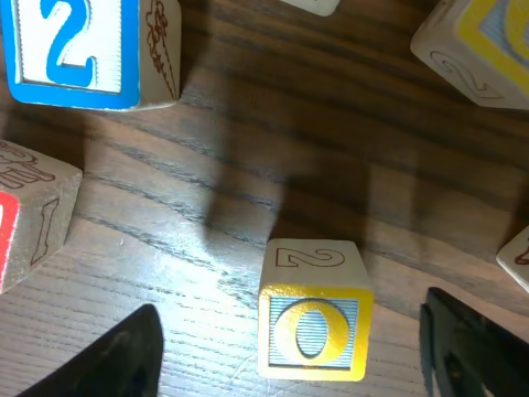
**Question:** If the camera image is displayed rotated a half-turn, which side, left or right, would the bare-wood cube near (3, 188) be on relative to the yellow cube near (317, 298)?
**Answer:** right

**Question:** From the camera's view, to sweep the bare-wood cube near (3, 188) away from the gripper, do you sweep to the left?
**Answer:** yes

